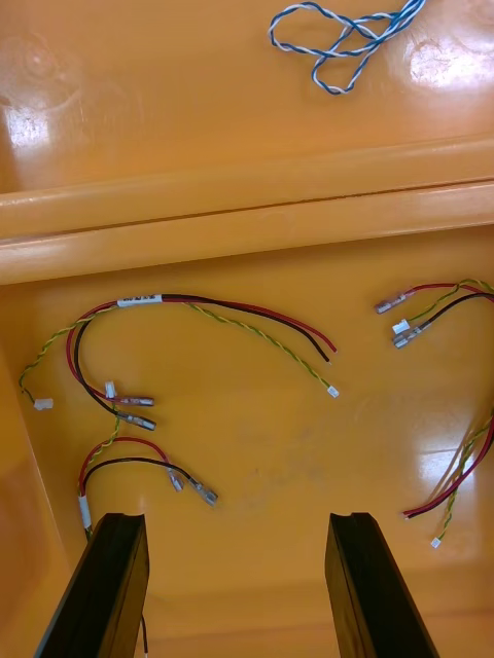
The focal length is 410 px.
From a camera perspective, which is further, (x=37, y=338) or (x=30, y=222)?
(x=37, y=338)

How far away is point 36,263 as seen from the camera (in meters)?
0.146

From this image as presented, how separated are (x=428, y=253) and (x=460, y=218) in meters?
0.069

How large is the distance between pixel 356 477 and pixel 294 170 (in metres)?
0.191

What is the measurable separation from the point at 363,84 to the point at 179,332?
15.1 centimetres

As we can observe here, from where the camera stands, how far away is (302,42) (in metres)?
0.182

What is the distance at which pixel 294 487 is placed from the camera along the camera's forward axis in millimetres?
251

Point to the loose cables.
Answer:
[195,306]

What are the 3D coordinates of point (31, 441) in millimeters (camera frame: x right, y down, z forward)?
(-122, 67, 238)

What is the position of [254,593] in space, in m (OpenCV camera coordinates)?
(0.011, 0.182, 0.276)

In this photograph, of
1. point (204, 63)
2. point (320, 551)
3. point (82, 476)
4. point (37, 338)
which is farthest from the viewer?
point (320, 551)

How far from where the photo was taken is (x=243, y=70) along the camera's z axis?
0.185 meters

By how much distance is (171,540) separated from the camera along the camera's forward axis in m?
0.260

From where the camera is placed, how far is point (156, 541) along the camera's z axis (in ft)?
0.854

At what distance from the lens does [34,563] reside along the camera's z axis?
0.237m

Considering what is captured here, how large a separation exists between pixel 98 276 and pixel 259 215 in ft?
0.351

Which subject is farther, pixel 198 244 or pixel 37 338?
pixel 37 338

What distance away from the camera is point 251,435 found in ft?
0.786
